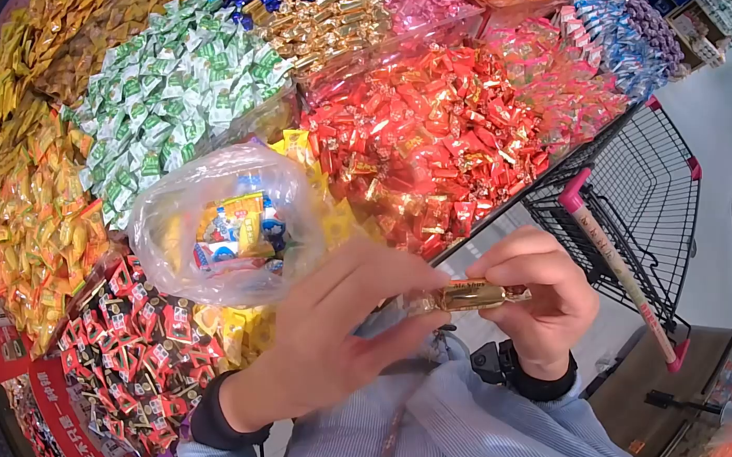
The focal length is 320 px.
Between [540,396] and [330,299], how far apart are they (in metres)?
0.28

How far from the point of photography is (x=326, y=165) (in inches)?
16.49

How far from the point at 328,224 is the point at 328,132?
0.13 meters

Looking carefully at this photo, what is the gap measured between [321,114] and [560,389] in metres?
0.45

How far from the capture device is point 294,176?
0.27 m

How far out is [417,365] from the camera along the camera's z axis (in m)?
0.38

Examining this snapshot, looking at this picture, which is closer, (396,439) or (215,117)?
(396,439)

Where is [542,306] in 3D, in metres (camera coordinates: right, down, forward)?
(0.110, 0.048, 0.174)

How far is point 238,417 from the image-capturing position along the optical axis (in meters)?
0.20

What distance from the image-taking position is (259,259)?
1.065 ft

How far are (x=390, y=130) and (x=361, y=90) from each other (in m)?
0.07

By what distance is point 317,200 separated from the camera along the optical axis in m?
0.40

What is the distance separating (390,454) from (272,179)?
0.25 metres

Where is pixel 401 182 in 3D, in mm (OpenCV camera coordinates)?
(44, -59, 407)

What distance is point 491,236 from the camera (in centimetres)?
137.9

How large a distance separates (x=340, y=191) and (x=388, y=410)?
0.28 m

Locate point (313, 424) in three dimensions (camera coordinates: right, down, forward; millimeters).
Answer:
(-56, 179, 256)

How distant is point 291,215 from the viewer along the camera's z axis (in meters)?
0.28

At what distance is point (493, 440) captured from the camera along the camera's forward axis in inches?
7.57

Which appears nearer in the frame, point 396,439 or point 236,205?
point 396,439
